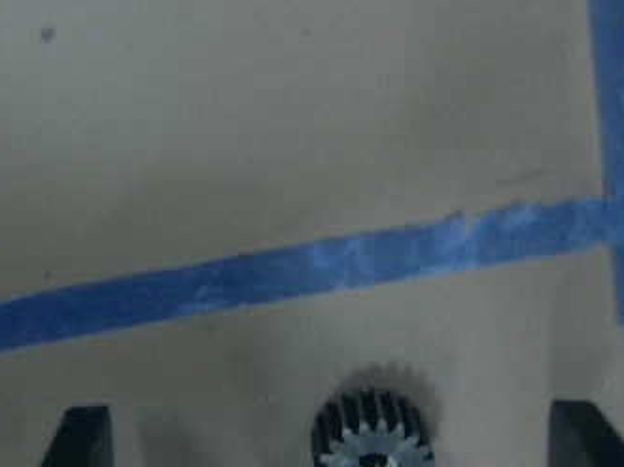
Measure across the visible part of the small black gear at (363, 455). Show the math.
Physical size ≈ 2.2 cm
Opposite edges: (312, 455), (433, 455)
Size in pixels = 433 - 312 = 121 px
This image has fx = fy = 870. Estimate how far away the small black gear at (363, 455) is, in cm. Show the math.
Distance from the camera = focal length · physical size / size in pixels = 870 · 2.2 / 121 = 15.8 cm
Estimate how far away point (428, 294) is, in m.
0.158
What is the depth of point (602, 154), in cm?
15.1
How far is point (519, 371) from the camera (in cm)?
16.2
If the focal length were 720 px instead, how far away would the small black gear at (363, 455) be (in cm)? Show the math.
Distance from the camera = focal length · physical size / size in pixels = 720 · 2.2 / 121 = 13.1 cm
